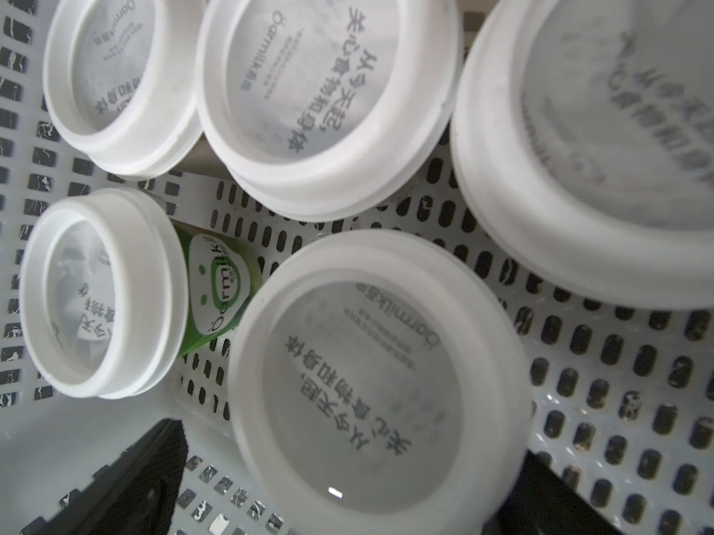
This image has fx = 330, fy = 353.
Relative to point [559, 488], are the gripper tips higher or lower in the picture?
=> In the picture, the gripper tips appear higher than point [559, 488].
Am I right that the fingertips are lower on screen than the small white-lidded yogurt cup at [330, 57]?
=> Yes.
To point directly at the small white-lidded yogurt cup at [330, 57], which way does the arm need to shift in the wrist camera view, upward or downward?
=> The answer is up.
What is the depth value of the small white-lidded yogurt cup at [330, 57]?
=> 3.3 inches.
